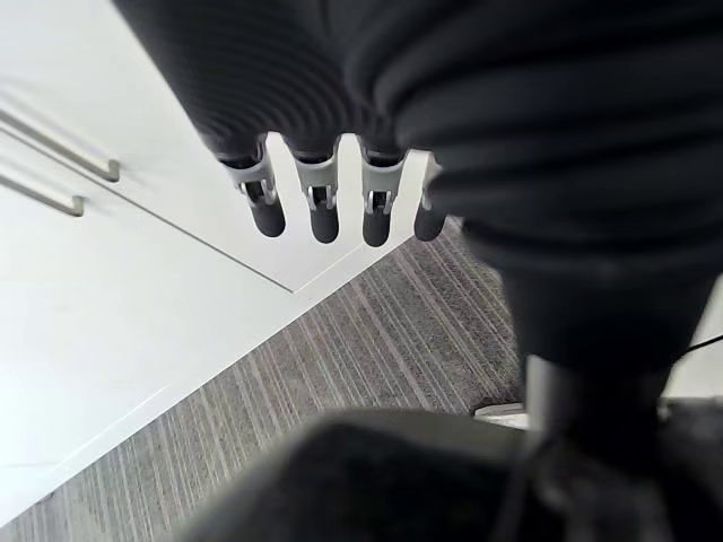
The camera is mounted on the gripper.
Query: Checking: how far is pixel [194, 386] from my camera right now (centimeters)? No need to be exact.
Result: 83 cm
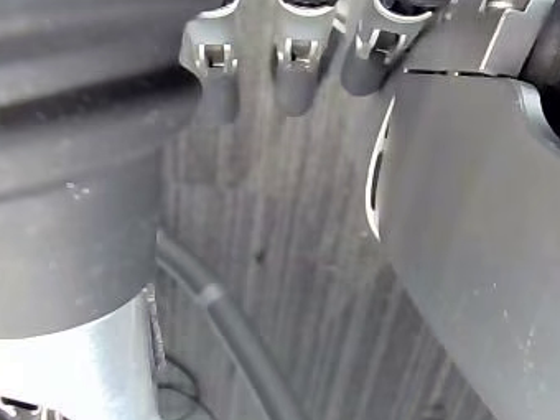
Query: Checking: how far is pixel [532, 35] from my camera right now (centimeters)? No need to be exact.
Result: 15 cm
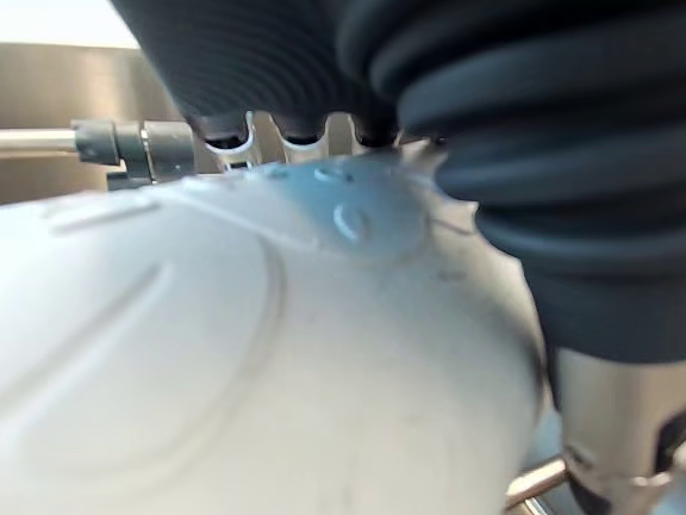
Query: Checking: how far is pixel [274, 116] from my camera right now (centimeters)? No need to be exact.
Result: 9 cm
